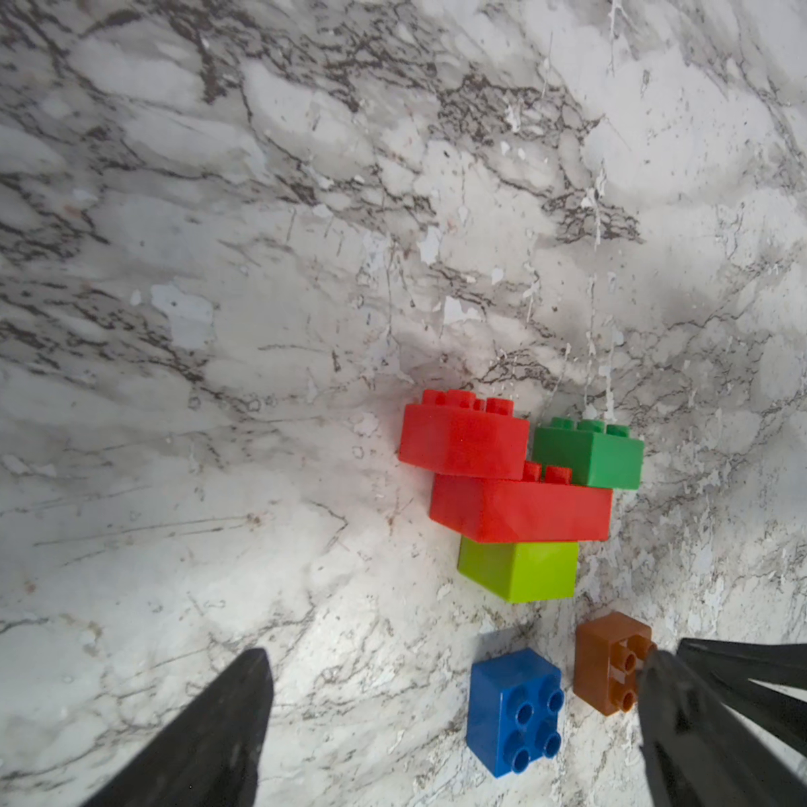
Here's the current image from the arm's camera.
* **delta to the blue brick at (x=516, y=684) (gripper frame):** right: 2cm / down: 7cm / forward: 5cm
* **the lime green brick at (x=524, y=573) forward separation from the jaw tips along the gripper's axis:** 5cm
